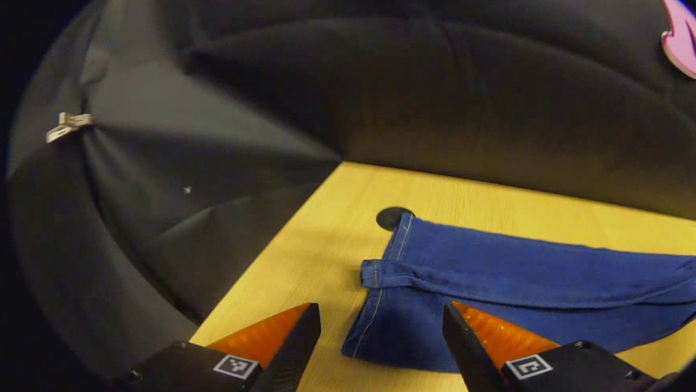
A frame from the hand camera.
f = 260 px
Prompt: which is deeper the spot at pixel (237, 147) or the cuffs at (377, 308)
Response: The spot at pixel (237, 147).

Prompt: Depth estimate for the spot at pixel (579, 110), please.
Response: 19.8 centimetres.

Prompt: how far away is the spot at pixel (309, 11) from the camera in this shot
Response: 22.9 centimetres.

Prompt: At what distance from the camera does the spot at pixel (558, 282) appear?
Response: 21.2 centimetres.

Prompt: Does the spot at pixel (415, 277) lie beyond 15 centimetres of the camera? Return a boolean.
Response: True

